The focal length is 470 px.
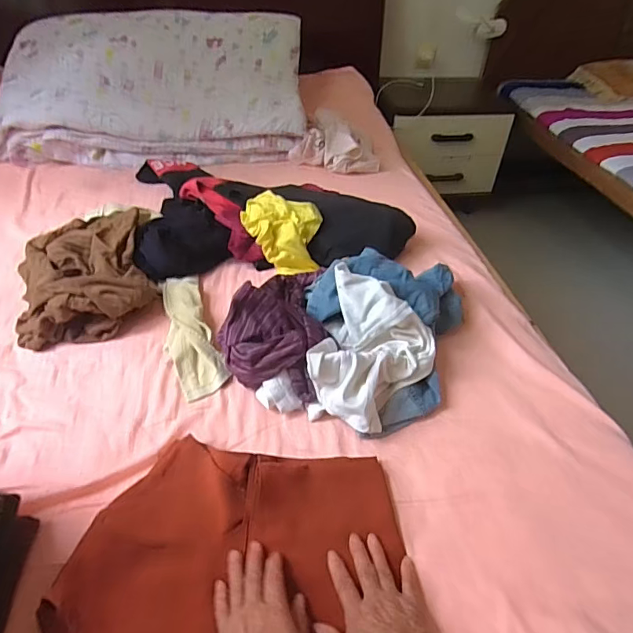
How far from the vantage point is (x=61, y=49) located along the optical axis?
153.8 centimetres

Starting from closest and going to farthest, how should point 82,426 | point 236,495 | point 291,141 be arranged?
1. point 236,495
2. point 82,426
3. point 291,141

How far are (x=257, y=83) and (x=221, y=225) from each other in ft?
2.829

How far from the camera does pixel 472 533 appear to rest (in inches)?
23.16

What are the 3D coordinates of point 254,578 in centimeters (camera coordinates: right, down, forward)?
(-6.7, 28.6, 51.1)

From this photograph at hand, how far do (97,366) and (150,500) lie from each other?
285 millimetres

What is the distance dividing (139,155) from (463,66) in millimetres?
1690

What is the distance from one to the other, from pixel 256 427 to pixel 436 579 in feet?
1.004

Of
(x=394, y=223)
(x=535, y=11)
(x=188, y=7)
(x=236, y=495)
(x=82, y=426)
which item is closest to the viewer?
(x=236, y=495)

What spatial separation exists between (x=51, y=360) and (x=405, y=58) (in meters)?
2.115

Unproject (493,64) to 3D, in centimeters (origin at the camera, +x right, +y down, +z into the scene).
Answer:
(86.0, -122.3, 227.7)

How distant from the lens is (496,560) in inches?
22.14

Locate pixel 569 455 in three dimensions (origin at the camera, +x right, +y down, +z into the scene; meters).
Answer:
(0.361, 0.198, 0.668)

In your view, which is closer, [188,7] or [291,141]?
[291,141]

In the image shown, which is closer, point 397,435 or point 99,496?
point 99,496

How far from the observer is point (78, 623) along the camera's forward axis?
47.8 centimetres

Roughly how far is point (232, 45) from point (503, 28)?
4.378 ft

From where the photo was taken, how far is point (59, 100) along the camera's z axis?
4.146 ft

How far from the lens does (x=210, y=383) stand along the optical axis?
2.450 ft

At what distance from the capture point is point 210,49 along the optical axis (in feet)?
5.354

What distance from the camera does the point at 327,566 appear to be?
1.788 feet

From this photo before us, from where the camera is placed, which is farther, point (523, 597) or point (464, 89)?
point (464, 89)

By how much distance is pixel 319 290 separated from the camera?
782 millimetres
